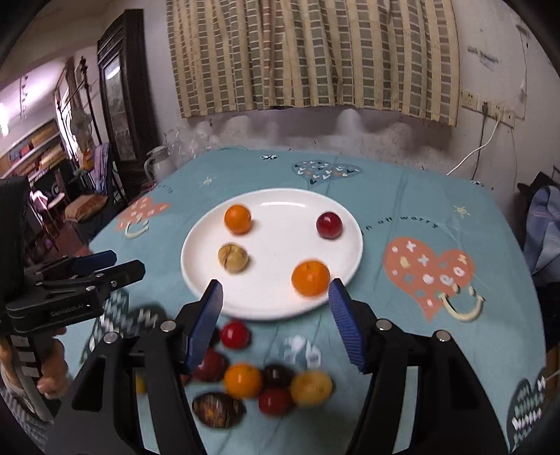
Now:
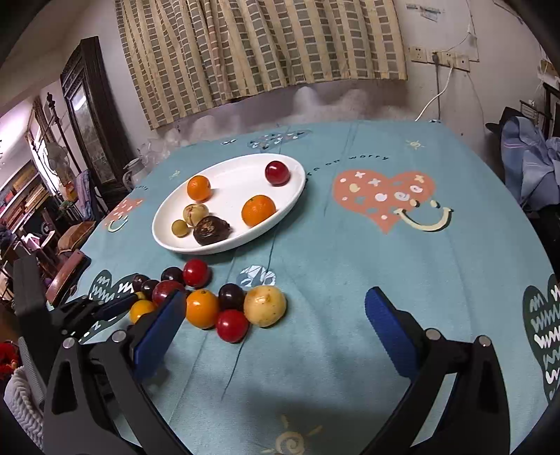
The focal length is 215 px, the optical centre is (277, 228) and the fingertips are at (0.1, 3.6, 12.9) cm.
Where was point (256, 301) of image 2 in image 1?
[307, 389]
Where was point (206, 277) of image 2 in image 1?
[246, 341]
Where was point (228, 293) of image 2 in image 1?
[275, 373]
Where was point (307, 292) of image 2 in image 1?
[350, 375]
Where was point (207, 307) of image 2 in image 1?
[251, 383]
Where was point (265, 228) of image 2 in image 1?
[319, 303]
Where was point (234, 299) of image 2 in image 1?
[280, 379]
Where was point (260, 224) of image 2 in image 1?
[315, 299]
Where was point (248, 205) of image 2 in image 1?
[302, 270]
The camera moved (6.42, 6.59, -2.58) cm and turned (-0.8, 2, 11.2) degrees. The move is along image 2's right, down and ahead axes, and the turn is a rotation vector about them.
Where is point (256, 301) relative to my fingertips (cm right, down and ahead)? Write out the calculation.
Same point in image 1: (307, 389)
Lens distortion: too large to triangulate
Depth by eye ≈ 17.2 cm
Right of the camera ≈ -1.7 cm
Down from the camera ≈ 6.1 cm
Offset = (right, down, depth) − fingertips = (-1.7, 6.1, 17.2) − (0.1, 3.6, 12.9) = (-1.8, 2.5, 4.3) cm
If I closed now, would that point be between the fingertips? no
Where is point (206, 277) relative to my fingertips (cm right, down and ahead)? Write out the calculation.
Same point in image 1: (246, 341)
Lens distortion: too large to triangulate
Depth by eye ≈ 23.1 cm
Right of the camera ≈ -8.0 cm
Down from the camera ≈ 5.6 cm
Offset = (right, down, depth) − fingertips = (-8.0, 5.6, 23.1) − (0.1, 3.6, 12.9) = (-8.1, 2.0, 10.2) cm
If I closed now, would that point be between the fingertips? no
